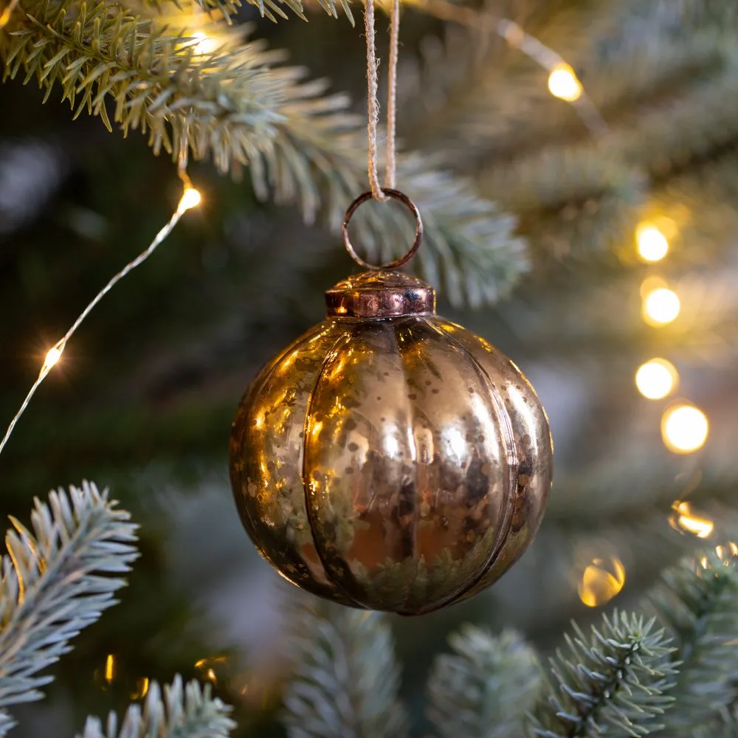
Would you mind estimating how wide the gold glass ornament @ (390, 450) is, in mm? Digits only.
71
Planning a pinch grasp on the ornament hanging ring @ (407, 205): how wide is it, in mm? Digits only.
20
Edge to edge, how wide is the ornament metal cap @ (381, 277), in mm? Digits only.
23
